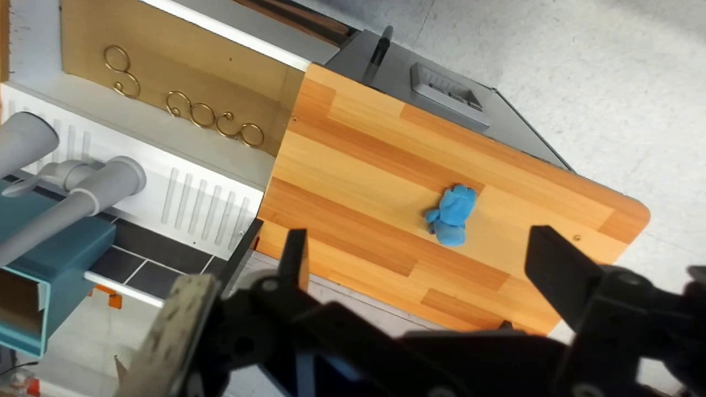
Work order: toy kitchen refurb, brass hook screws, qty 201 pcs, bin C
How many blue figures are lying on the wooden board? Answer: One
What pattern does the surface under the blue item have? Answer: Wood-grain planks
How far from the counter at (353, 157) is the spot at (160, 129)? Tell me briefly. Answer: Around 25.8 cm, point to point.
What's the range from the camera to the counter at (353, 157)? Tell me briefly. Answer: 45.1 cm from the camera.
For this photo, is the toy at (457, 209) or the spot at (164, 267) closer to the camera? Tell me briefly. Answer: Closer: the toy at (457, 209)
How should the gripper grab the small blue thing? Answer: Gently, with a light squeeze
Is the spot at (160, 129) out past 39 cm from the camera? Answer: Yes
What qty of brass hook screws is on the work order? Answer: The work order lists 201 pcs of brass hook screws.
